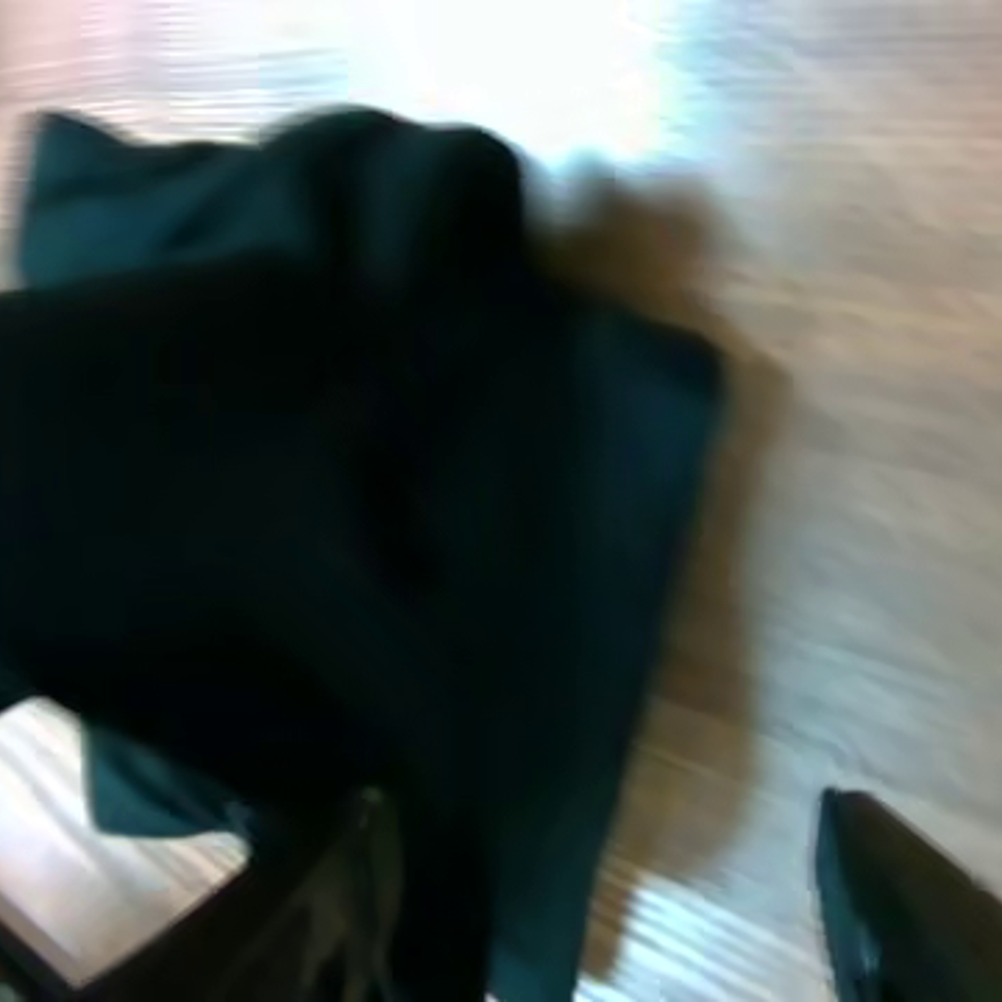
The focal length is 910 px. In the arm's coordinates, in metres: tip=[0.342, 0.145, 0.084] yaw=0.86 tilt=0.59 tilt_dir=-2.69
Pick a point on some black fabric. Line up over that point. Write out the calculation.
Black fabric: pixel (254, 488)
Where the gripper would land: (869, 595)
Offset right in the picture ≈ -0.086 m
Offset up in the picture ≈ 0.023 m
Picture right, in the arm's axes = (cos(yaw), sin(yaw)) = (cos(0.86), sin(0.86)) = (0.652, 0.758)
Picture up, in the arm's axes = (-sin(yaw), cos(yaw)) = (-0.758, 0.652)
Move = offset right × picture right + offset up × picture up = -0.086 × (0.652, 0.758) + 0.023 × (-0.758, 0.652) = (-0.074, -0.050) m
Goal = tip + move = (0.342, 0.145) + (-0.074, -0.050) = (0.268, 0.095) m
Distance to move = √((-0.074)² + (-0.050)²) = 0.089 m
Lined up before moving (within 0.02 m)? 0.089 ≥ 0.02, so no
